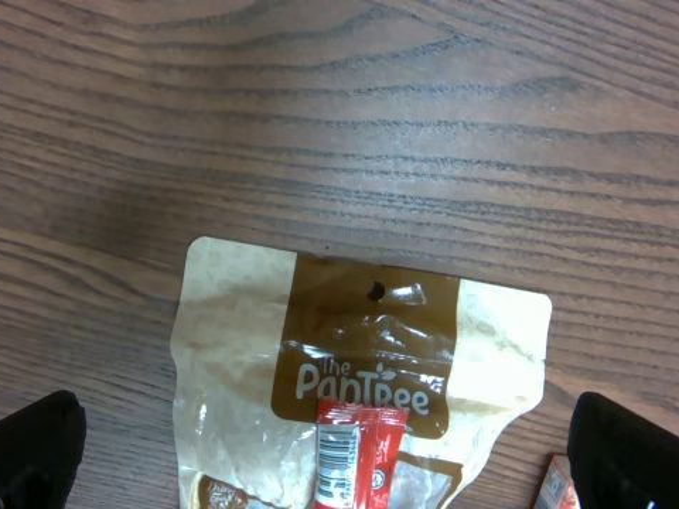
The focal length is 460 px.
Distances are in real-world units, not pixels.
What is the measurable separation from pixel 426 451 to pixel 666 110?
0.170m

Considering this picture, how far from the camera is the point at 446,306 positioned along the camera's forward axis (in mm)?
190

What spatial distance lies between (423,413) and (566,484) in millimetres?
84

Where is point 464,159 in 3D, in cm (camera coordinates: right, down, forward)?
(5.1, -3.9, 18.9)

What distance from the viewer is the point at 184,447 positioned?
7.51 inches

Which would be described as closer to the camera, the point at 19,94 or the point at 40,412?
the point at 40,412

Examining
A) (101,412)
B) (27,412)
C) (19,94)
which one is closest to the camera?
(27,412)

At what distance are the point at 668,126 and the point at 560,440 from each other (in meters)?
0.147

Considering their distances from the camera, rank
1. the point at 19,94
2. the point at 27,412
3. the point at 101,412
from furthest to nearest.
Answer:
the point at 101,412 → the point at 19,94 → the point at 27,412

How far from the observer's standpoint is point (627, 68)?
0.188 m

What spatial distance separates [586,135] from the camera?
0.629 ft

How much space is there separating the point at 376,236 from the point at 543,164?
0.246ft

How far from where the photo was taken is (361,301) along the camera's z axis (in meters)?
0.185

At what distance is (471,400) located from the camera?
18.7 centimetres

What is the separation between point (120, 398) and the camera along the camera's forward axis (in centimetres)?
19.5

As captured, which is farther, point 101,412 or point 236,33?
point 101,412

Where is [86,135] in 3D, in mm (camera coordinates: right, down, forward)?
(-97, -46, 172)

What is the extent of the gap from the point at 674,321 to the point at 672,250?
0.034 m

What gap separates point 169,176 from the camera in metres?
0.178

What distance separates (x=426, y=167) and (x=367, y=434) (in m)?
0.107

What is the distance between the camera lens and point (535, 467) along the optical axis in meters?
0.222

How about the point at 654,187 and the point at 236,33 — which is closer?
the point at 236,33

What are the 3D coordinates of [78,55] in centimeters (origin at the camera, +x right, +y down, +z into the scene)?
(-9.7, -7.4, 16.7)
